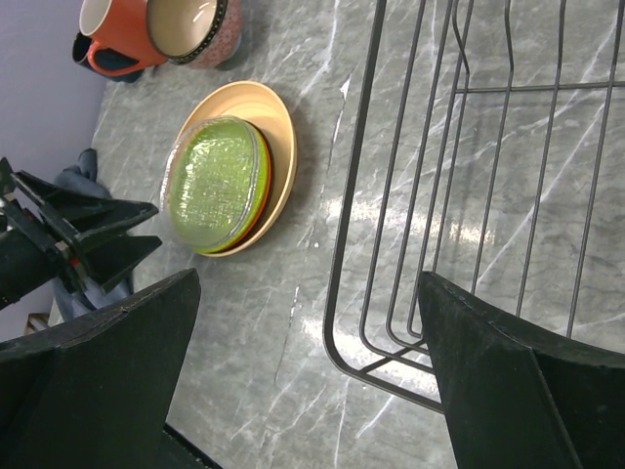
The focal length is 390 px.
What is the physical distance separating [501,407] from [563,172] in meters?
0.247

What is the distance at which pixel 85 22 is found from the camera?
51.2 cm

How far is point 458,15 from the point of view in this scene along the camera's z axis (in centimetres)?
33.1

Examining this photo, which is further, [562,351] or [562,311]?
[562,311]

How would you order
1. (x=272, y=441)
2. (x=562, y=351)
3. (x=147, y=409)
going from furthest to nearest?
(x=272, y=441)
(x=147, y=409)
(x=562, y=351)

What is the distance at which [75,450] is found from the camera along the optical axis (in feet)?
0.255

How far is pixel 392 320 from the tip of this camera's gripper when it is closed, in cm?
19.7

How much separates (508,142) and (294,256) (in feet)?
0.715

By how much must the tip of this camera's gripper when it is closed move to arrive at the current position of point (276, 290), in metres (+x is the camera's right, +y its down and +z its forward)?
(-0.039, 0.042, 0.248)

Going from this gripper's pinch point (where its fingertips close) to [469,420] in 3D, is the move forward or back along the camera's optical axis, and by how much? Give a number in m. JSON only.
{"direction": "back", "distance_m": 0.051}

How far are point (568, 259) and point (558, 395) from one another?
242 millimetres

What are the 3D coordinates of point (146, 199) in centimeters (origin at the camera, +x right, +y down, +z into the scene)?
(-24.8, -4.7, 54.9)

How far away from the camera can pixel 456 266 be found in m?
0.303

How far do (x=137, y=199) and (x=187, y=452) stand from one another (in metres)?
0.347

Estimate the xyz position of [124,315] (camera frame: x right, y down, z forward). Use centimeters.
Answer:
(-5.0, 2.1, 9.7)

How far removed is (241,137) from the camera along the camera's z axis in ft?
1.329

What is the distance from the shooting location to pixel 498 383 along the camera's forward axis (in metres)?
0.082

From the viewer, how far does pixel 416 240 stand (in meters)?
0.325

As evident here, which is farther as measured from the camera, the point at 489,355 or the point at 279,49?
the point at 279,49

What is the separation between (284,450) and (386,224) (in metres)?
0.237

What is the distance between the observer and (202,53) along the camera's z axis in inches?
16.84

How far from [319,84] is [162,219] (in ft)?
0.917

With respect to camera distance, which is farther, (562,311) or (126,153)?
(126,153)

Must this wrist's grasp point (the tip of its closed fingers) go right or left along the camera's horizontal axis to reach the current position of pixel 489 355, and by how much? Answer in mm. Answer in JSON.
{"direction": "right", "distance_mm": 44}

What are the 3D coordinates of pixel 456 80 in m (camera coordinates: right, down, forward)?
(0.114, -0.127, 0.318)

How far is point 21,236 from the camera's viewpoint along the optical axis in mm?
329

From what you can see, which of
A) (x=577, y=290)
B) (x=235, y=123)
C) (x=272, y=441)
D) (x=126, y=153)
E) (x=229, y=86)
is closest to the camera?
(x=577, y=290)
